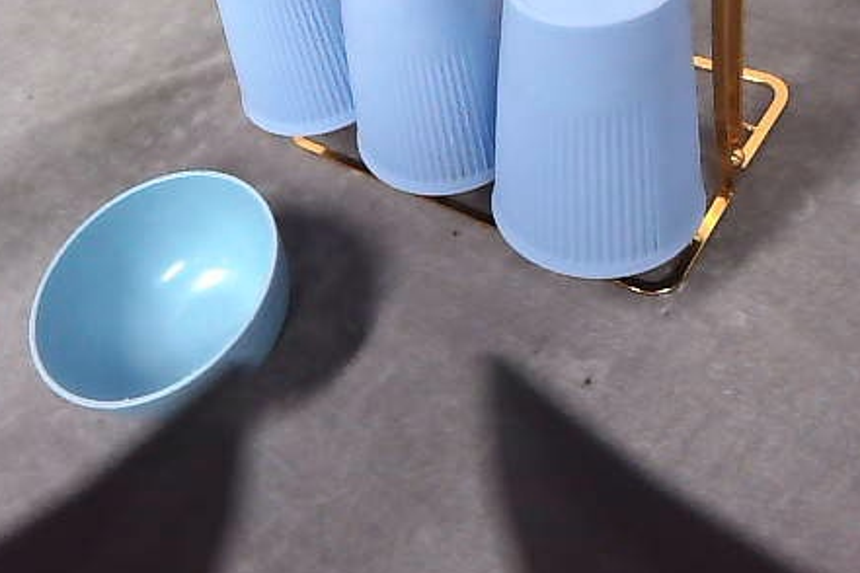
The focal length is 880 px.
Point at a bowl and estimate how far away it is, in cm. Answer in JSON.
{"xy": [166, 291], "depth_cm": 43.5}
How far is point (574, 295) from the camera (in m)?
0.377
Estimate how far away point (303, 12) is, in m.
0.391
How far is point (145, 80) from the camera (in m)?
0.578
